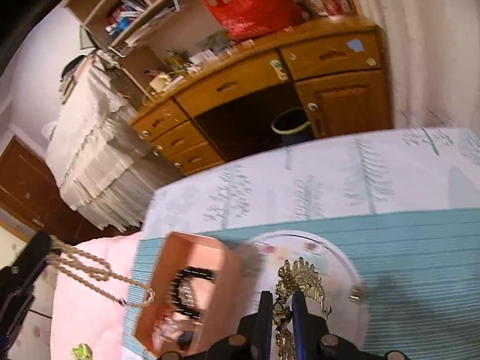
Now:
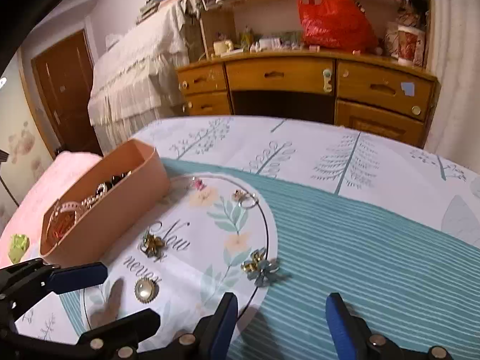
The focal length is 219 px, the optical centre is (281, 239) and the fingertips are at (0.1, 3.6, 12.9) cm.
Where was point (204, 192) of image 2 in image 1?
[277, 253]
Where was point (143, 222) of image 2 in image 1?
[242, 297]
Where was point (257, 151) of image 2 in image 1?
[290, 195]
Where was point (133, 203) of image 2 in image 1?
[227, 289]
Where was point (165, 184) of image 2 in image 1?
[238, 259]
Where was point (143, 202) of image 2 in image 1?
[232, 282]
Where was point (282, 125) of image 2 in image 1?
[290, 158]
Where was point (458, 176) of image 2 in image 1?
[445, 142]
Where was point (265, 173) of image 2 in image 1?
[315, 216]
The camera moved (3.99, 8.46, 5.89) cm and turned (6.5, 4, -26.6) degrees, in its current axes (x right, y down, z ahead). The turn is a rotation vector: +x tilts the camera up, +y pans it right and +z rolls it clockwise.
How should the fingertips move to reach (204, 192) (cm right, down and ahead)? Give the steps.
Same point in image 1: (277, 253)
Lens distortion: small
With the camera's turn undone = (277, 253) rotated by (-6.5, -4, 26.6) degrees = (250, 271)
Disparity in y = 271 − 192 = 79 px
Pixels from centre = 271 − 239 = 32 px
Depth = (focal length × move down − pixels from centre × move ahead) / disparity = (219 × 8.46 − 32 × 5.89) / 79 = (1852.74 − 188.48) / 79 = 1664.26 / 79 = 21.1 cm
Right of the camera ≈ -7.9 cm
Down from the camera ≈ -4.9 cm
Offset = (right, down, depth) − fingertips = (-7.9, -4.9, 21.1) − (0.1, 3.6, 12.9) = (-8.0, -8.5, 8.2) cm
Would closing now pinch that exact spot? no
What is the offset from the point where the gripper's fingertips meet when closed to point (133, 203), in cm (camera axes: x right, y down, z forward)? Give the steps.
Same point in image 1: (227, 289)
Lens distortion: too large to triangulate
Depth ≈ 18.0 cm
Right of the camera ≈ -14.8 cm
Down from the camera ≈ -3.6 cm
Offset = (right, down, depth) − fingertips = (-14.8, -3.6, 18.0) − (0.1, 3.6, 12.9) = (-14.9, -7.2, 5.1) cm
Would closing now pinch that exact spot? no
